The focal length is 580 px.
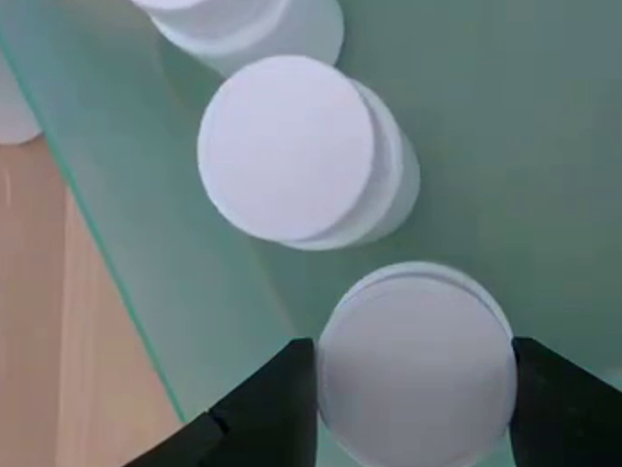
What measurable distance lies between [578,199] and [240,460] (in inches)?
5.28

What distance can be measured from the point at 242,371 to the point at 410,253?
65mm

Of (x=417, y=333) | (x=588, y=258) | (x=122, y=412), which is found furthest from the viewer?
(x=122, y=412)

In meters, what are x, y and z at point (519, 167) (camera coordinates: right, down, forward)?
(0.060, -0.019, 0.165)

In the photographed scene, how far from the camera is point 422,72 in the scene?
17.2cm

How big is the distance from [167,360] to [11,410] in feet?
0.207

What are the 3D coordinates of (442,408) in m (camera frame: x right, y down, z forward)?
(0.023, 0.030, 0.098)

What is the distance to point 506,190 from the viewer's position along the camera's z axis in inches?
6.53

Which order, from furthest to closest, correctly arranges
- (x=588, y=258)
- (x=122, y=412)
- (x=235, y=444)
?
(x=122, y=412) > (x=588, y=258) > (x=235, y=444)

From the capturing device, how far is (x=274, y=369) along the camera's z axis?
90 millimetres

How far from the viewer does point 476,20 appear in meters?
0.169

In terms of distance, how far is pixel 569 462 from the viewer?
0.072 meters

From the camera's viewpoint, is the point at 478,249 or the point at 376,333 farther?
the point at 478,249

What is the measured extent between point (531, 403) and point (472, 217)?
0.090 metres

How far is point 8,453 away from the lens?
205mm

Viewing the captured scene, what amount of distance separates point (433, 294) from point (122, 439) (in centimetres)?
14.1

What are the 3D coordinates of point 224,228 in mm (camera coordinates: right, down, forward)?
(-27, -1, 186)

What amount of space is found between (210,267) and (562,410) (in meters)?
0.131

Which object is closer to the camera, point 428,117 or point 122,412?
point 428,117

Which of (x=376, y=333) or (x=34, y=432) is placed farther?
(x=34, y=432)

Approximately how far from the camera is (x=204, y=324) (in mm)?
187

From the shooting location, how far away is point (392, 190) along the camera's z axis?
12.7 centimetres

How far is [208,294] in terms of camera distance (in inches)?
7.36
